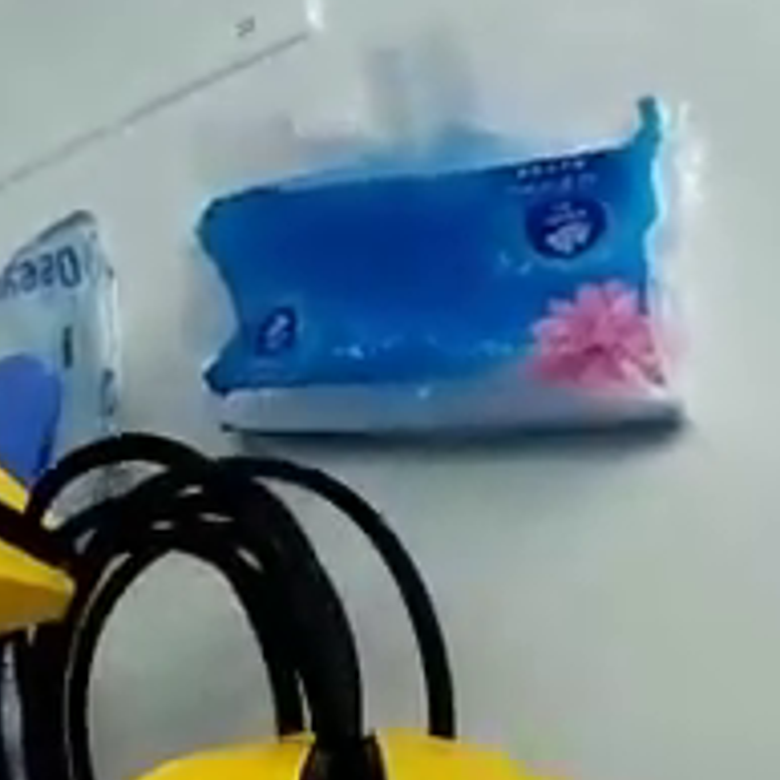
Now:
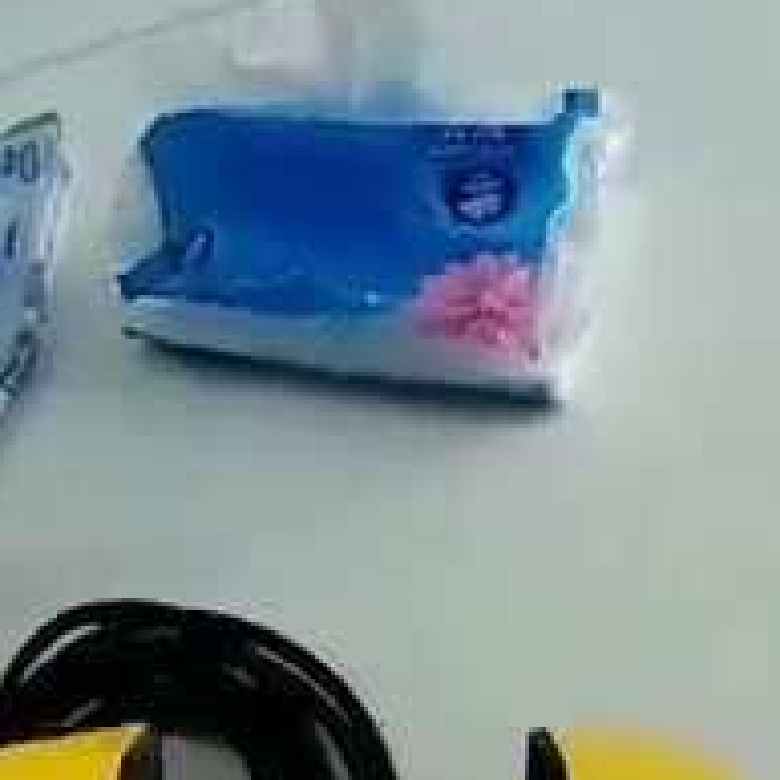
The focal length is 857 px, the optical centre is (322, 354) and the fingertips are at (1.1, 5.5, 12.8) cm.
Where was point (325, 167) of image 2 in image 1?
[403, 225]
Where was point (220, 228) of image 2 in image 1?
[300, 305]
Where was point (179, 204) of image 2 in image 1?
[250, 287]
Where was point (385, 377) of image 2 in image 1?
[507, 432]
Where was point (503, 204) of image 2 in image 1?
[591, 232]
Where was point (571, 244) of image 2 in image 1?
[669, 263]
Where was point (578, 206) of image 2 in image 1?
[669, 222]
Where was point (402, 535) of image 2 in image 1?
[557, 590]
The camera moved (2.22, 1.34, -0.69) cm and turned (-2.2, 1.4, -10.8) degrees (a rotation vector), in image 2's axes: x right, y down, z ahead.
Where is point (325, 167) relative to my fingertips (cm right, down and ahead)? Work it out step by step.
Match in image 1: (403, 225)
Lens distortion: small
Corrected for the turn = (403, 225) rotated by (2.2, -1.4, 10.8) degrees = (408, 207)
Shift in x = 408 - 325 = 83 px
Pixels from centre = 408 - 322 = 86 px
Depth = (focal length * move right - pixels from centre * move ahead) / shift = (857 * 2.22 - 86 * (-0.69)) / 83 = (1902.54 - (-59.34)) / 83 = 1961.88 / 83 = 23.6 cm
Right of the camera = (x - centre x) * depth / focal length = (325 - 322) * 23.6 / 857 = 0.1 cm
Down from the camera = (y - centre y) * depth / focal length = (167 - 354) * 23.6 / 857 = -5.1 cm
Offset = (right, down, depth) - fingertips = (0.1, -5.1, 23.6) - (1.1, 5.5, 12.8) = (-1.0, -10.6, 10.8) cm
Would closing now pinch that exact spot? no
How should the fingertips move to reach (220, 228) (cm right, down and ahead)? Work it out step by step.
Match in image 1: (300, 305)
Lens distortion: small
Corrected for the turn = (300, 305) rotated by (2.2, -1.4, 10.8) degrees = (292, 267)
Shift in x = 292 - 220 = 72 px
Pixels from centre = 292 - 322 = -30 px
Depth = (focal length * move right - pixels from centre * move ahead) / shift = (857 * 2.22 - (-30) * (-0.69)) / 72 = (1902.54 - 20.7) / 72 = 1881.84 / 72 = 26.1 cm
Right of the camera = (x - centre x) * depth / focal length = (220 - 322) * 26.1 / 857 = -3.1 cm
Down from the camera = (y - centre y) * depth / focal length = (228 - 354) * 26.1 / 857 = -3.8 cm
Offset = (right, down, depth) - fingertips = (-3.1, -3.8, 26.1) - (1.1, 5.5, 12.8) = (-4.2, -9.3, 13.3) cm
Would closing now pinch that exact spot? no
